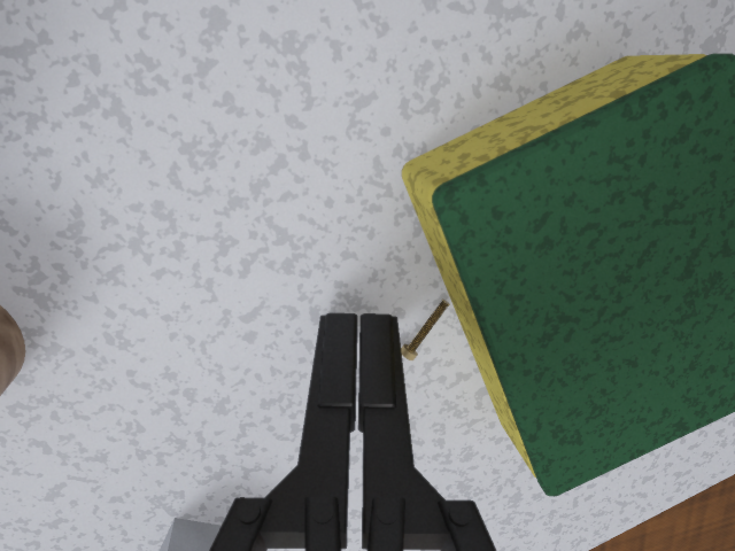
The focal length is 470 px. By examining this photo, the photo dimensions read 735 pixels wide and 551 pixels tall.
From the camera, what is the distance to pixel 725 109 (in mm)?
102

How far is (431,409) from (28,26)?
156 mm

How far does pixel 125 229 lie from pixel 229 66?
5.0 cm

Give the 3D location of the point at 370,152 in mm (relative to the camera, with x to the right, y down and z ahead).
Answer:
(1, -33, 126)

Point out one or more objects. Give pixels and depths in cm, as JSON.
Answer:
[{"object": "bolt", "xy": [424, 332], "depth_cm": 14.9}, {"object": "sponge", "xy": [595, 260], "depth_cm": 11.2}]

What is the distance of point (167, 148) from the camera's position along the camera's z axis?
0.116 meters

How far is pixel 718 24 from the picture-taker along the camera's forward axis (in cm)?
12.9

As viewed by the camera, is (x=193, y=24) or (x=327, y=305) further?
(x=327, y=305)

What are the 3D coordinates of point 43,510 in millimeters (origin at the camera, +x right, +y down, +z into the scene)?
(-107, 78, 154)

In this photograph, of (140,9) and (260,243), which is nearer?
(140,9)

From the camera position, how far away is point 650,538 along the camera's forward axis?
0.761ft

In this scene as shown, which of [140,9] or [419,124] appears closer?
[140,9]

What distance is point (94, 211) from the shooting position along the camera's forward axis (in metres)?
0.119

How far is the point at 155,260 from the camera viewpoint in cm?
12.7

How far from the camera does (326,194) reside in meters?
0.128

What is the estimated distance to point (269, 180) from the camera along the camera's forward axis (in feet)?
0.407

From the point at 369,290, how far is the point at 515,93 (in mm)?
69

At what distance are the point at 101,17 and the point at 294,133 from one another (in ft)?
0.158
